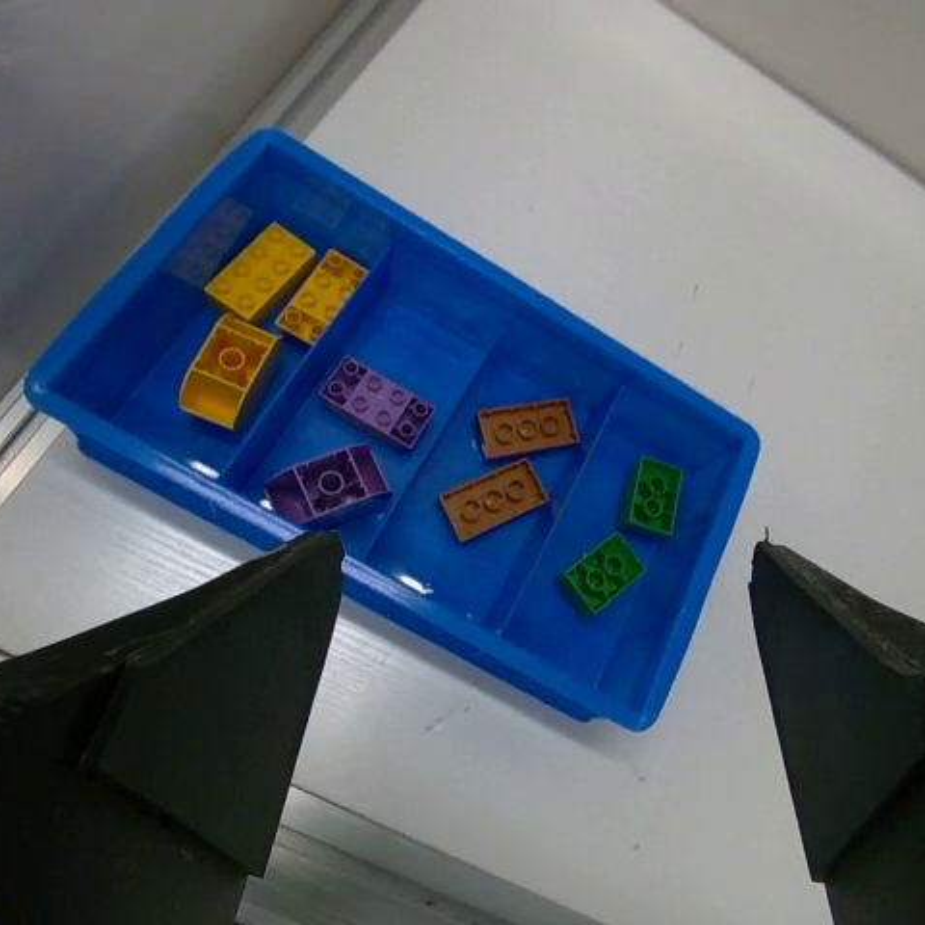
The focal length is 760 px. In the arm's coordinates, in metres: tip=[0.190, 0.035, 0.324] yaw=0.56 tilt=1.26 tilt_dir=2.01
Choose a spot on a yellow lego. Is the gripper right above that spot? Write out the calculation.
Yellow lego: at (274, 261)
Where the gripper would land: (367, 678)
Offset right in the picture ≈ -0.083 m
Offset up in the picture ≈ 0.240 m
Picture right, in the arm's axes = (cos(yaw), sin(yaw)) = (cos(0.56), sin(0.56)) = (0.847, 0.531)
Picture up, in the arm's axes = (-sin(yaw), cos(yaw)) = (-0.531, 0.847)
Move = offset right · picture right + offset up · picture up = -0.083 · (0.847, 0.531) + 0.240 · (-0.531, 0.847) = (-0.198, 0.159) m
New position = tip + move = (0.190, 0.035) + (-0.198, 0.159) = (-0.008, 0.194) m
Length of the move = √((-0.198)² + 0.159²) = 0.254 m
Lined up (within 0.02 m)? 0.254 ≥ 0.02, so no
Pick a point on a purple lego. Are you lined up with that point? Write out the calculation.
Purple lego: at (355, 390)
Where the gripper would land: (367, 678)
Offset right in the picture ≈ -0.026 m
Offset up in the picture ≈ 0.163 m
Picture right, in the arm's axes = (cos(yaw), sin(yaw)) = (cos(0.56), sin(0.56)) = (0.847, 0.531)
Picture up, in the arm's axes = (-sin(yaw), cos(yaw)) = (-0.531, 0.847)
Move = offset right · picture right + offset up · picture up = -0.026 · (0.847, 0.531) + 0.163 · (-0.531, 0.847) = (-0.109, 0.124) m
New position = tip + move = (0.190, 0.035) + (-0.109, 0.124) = (0.081, 0.159) m
Length of the move = √((-0.109)² + 0.124²) = 0.165 m
Lined up (within 0.02 m)? 0.165 ≥ 0.02, so no
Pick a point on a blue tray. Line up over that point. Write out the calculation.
Blue tray: at (438, 317)
Where the gripper would land: (367, 678)
Offset right in the picture ≈ 0.020 m
Offset up in the picture ≈ 0.227 m
Picture right, in the arm's axes = (cos(yaw), sin(yaw)) = (cos(0.56), sin(0.56)) = (0.847, 0.531)
Picture up, in the arm's axes = (-sin(yaw), cos(yaw)) = (-0.531, 0.847)
Move = offset right · picture right + offset up · picture up = 0.020 · (0.847, 0.531) + 0.227 · (-0.531, 0.847) = (-0.104, 0.203) m
New position = tip + move = (0.190, 0.035) + (-0.104, 0.203) = (0.086, 0.238) m
Length of the move = √((-0.104)² + 0.203²) = 0.228 m
Lined up before the move (within 0.02 m)? 0.228 ≥ 0.02, so no
